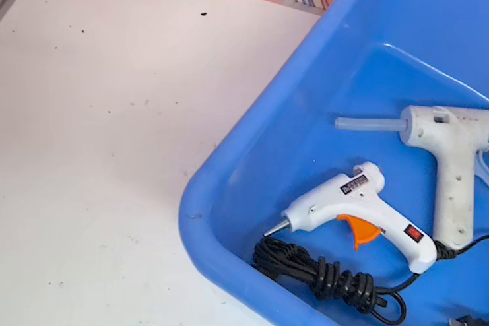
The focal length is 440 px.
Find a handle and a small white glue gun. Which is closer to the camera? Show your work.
Handle: pixel (455, 167), depth ≈ 43.8 cm
Small white glue gun: pixel (344, 197), depth ≈ 39.7 cm
Comparison: 39.7 < 43.8
Answer: small white glue gun
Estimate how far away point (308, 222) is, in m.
0.39
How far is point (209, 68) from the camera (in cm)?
47.7
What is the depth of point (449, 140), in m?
0.45
